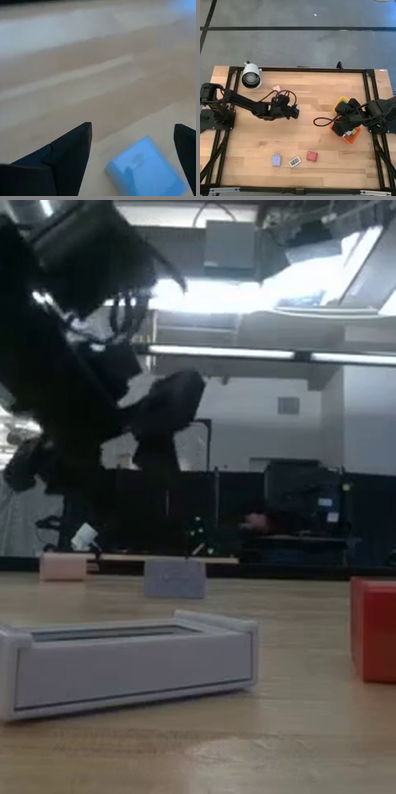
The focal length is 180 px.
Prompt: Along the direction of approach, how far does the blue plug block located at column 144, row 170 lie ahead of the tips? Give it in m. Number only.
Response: 0.019

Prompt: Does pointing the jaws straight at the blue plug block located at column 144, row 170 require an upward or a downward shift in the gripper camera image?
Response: down

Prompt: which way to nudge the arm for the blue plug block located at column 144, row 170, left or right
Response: right

